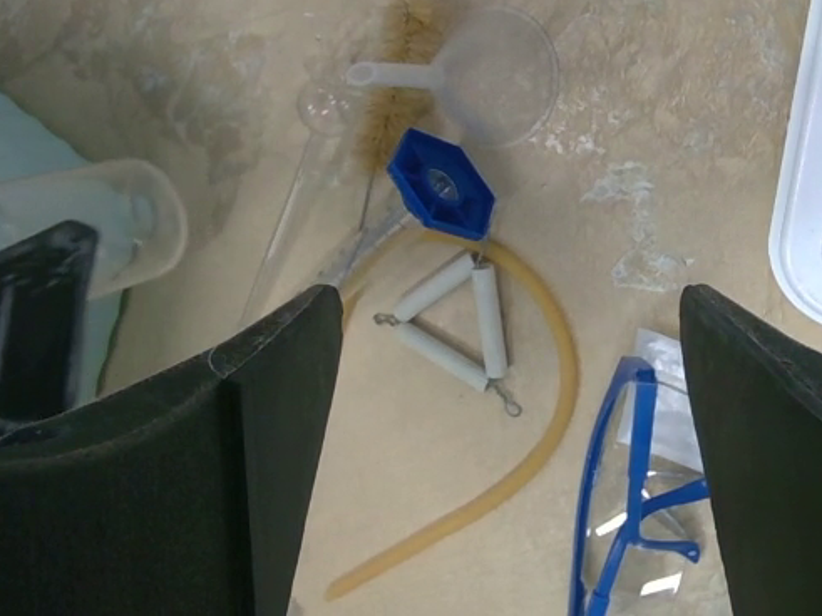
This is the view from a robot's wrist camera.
**Question:** How far forward of the tool tip is the amber rubber tubing, along the tool axis? Use inches.
**Answer:** 1.5 in

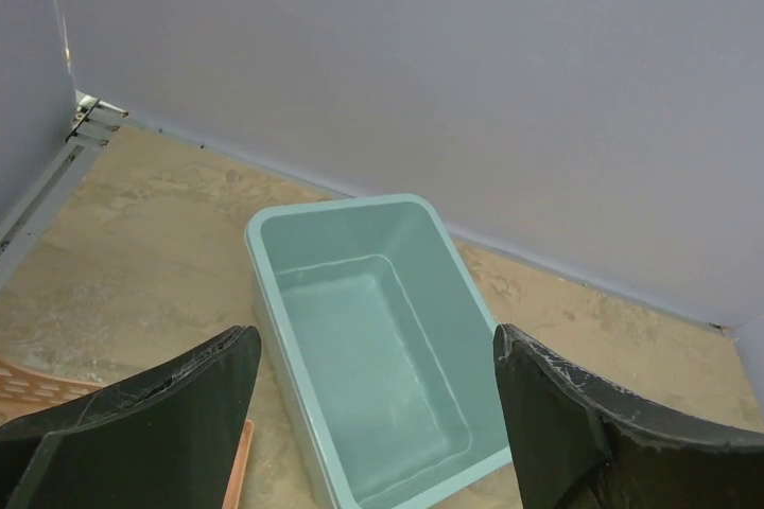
**Question:** How far forward of the tool tip is the teal bin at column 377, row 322, along the tool axis? Use inches.
**Answer:** 9.8 in

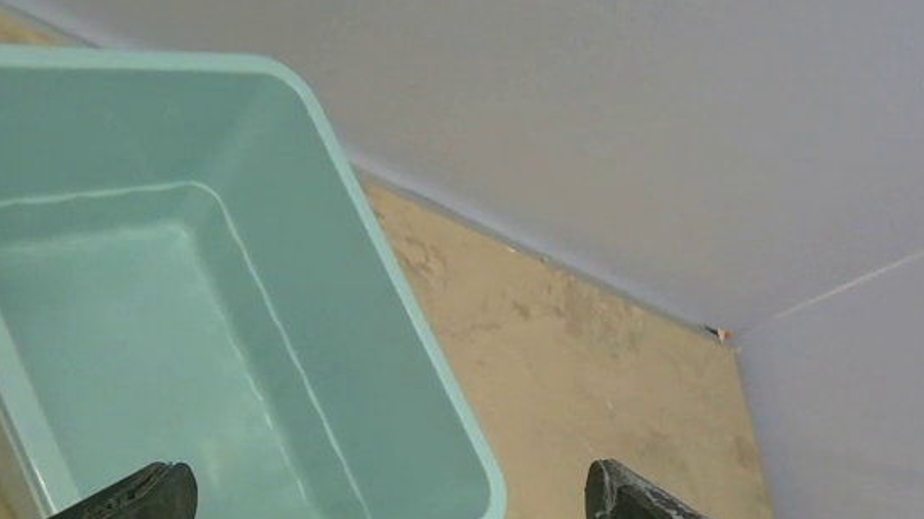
**Question:** How far forward of the tool tip is the teal bin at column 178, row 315, along the tool axis? Use inches.
**Answer:** 10.0 in

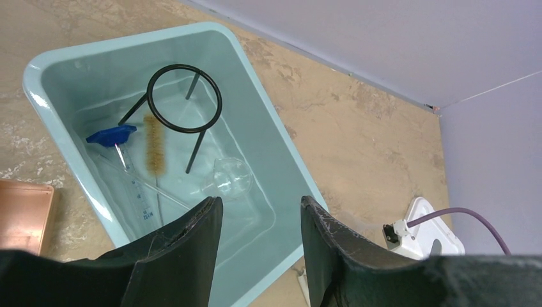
**Question:** How far forward of the tool tip is the teal bin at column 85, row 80, along the tool axis? Use inches.
**Answer:** 6.4 in

